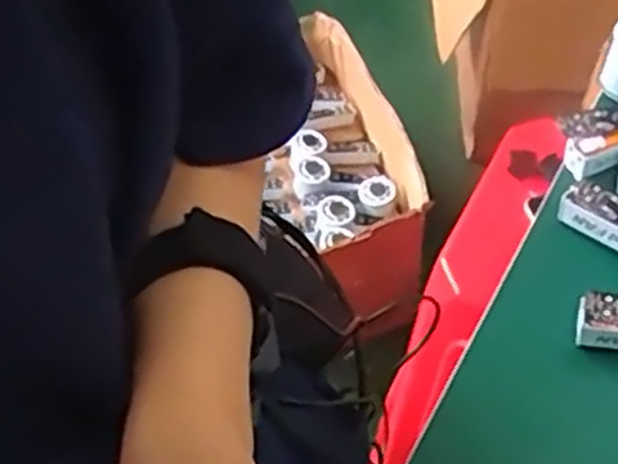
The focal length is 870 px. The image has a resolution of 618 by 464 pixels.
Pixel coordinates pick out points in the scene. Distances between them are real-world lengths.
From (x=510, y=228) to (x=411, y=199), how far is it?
43.1cm

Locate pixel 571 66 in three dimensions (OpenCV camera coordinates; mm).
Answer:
(432, -273, 1428)

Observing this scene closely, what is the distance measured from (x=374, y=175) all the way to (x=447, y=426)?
73.2 centimetres

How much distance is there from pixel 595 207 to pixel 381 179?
0.73 m

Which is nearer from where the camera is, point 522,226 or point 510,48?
point 522,226

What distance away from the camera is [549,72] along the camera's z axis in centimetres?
145.7

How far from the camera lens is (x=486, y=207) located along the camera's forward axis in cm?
96.2

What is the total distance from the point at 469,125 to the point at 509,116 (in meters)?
0.12

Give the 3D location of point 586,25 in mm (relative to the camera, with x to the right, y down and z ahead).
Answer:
(442, -330, 1384)

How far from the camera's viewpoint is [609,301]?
0.60 m

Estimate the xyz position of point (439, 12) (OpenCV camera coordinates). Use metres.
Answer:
(0.236, -0.396, 1.576)

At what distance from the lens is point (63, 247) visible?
9.65 inches

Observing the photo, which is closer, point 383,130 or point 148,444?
point 148,444

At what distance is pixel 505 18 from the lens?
1491 millimetres

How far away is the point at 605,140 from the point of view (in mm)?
699

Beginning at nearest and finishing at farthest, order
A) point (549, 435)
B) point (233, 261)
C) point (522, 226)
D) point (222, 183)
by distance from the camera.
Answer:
point (233, 261) < point (222, 183) < point (549, 435) < point (522, 226)

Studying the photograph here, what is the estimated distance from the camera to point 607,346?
61.2 cm

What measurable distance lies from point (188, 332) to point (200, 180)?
0.08 meters

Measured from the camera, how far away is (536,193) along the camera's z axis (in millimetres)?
947

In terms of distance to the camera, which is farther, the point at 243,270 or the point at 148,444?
the point at 243,270

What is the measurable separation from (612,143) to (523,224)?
25.0cm

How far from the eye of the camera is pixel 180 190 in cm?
33.6

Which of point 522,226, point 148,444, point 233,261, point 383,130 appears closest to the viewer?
point 148,444
